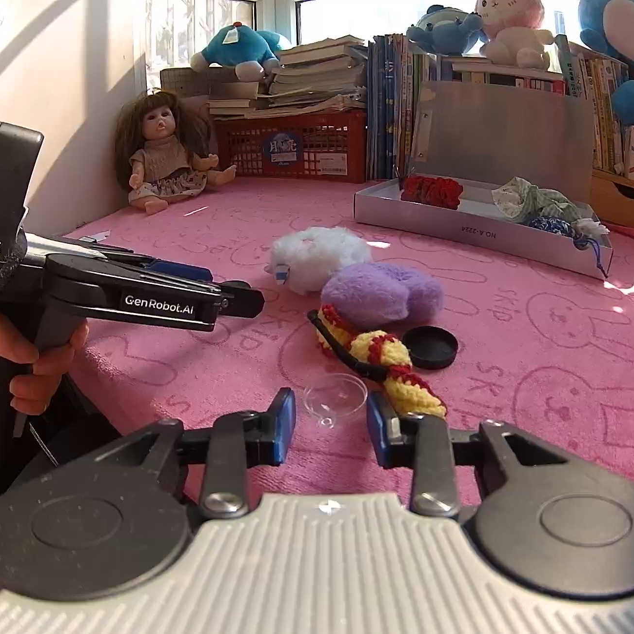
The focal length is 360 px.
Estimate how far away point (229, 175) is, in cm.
61.4
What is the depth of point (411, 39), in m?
0.54
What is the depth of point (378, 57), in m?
0.54
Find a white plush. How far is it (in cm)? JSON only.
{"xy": [314, 254], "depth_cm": 23.8}
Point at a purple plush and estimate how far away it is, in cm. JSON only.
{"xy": [373, 296], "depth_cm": 19.8}
